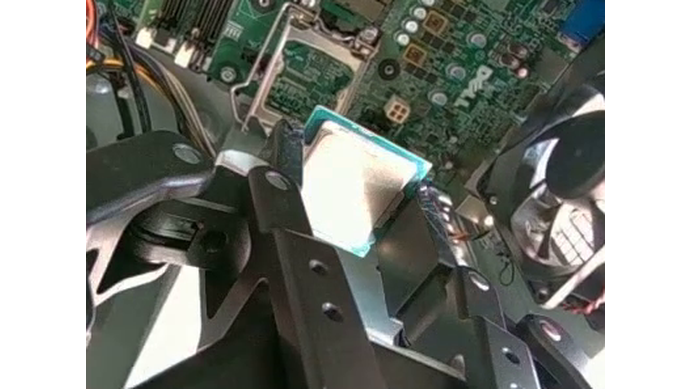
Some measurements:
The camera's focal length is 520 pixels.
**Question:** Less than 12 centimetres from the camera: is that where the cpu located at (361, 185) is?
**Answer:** no

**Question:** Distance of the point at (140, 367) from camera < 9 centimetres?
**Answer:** no

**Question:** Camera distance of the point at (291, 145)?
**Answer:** Somewhere near 13.5 centimetres.

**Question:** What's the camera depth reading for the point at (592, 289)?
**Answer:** I'd estimate 18.0 centimetres.

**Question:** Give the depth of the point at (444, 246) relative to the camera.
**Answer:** The camera is 13.3 centimetres from the point at (444, 246).

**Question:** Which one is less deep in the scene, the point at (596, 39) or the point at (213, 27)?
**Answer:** I'd say the point at (596, 39).

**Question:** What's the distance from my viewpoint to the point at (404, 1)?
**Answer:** It's roughly 27.0 centimetres from the lens.

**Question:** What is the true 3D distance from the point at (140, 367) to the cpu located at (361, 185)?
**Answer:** roughly 12.1 centimetres

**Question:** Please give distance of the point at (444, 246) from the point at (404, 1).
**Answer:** Approximately 17.6 centimetres.

